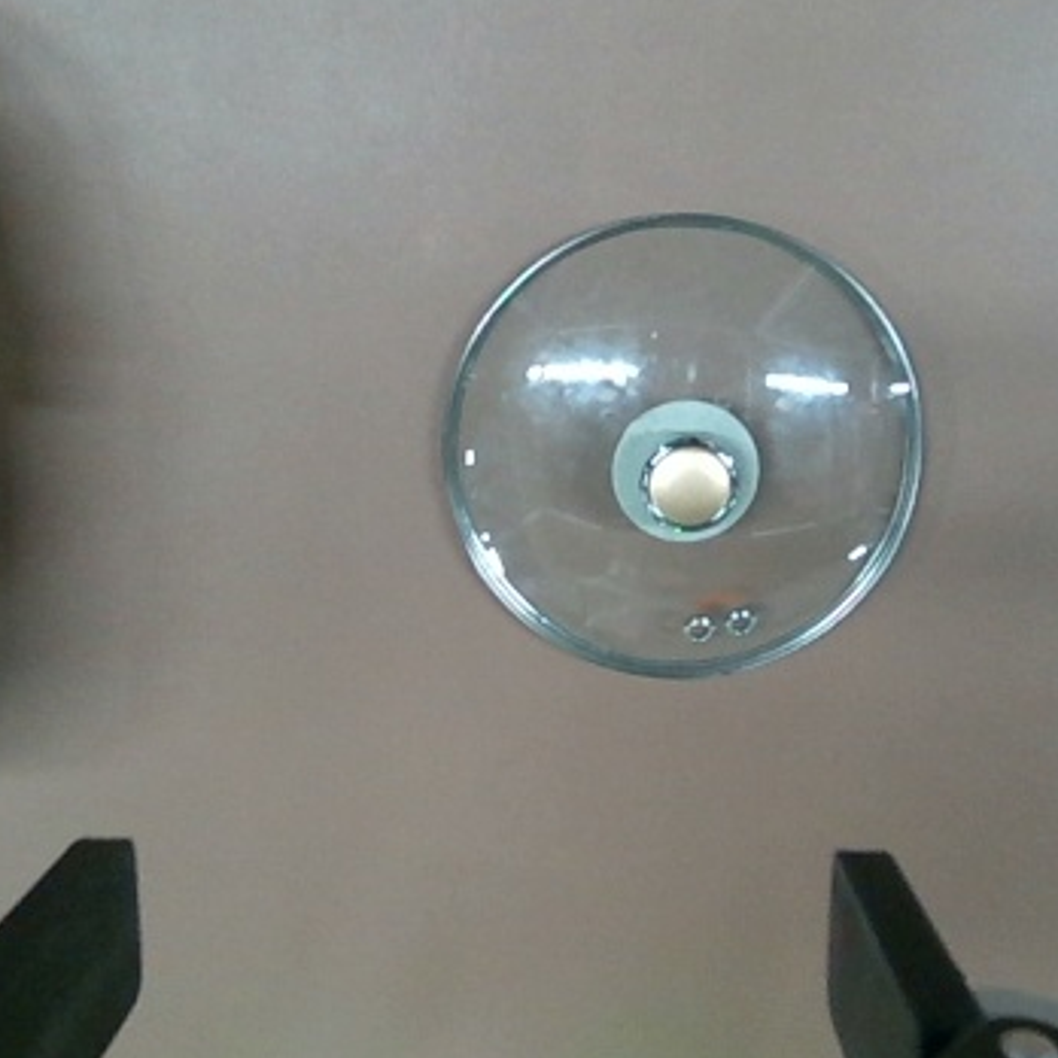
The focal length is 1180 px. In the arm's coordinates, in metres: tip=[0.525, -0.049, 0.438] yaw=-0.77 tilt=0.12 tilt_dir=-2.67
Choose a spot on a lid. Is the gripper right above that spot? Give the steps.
Lid: at (682, 442)
Where the gripper would land: (573, 415)
Gap right in the picture ≈ 0.052 m
Gap up in the picture ≈ -0.007 m
Picture right, in the arm's axes = (cos(yaw), sin(yaw)) = (cos(-0.77), sin(-0.77)) = (0.718, -0.696)
Picture up, in the arm's axes = (-sin(yaw), cos(yaw)) = (0.696, 0.718)
Move = gap right · picture right + gap up · picture up = 0.052 · (0.718, -0.696) + (-0.007) · (0.696, 0.718) = (0.032, -0.041) m
Target = tip + move = (0.525, -0.049) + (0.032, -0.041) = (0.557, -0.090) m
Length of the move = √(0.032² + (-0.041)²) = 0.052 m
Lined up (within 0.02 m)? 0.052 ≥ 0.02, so no
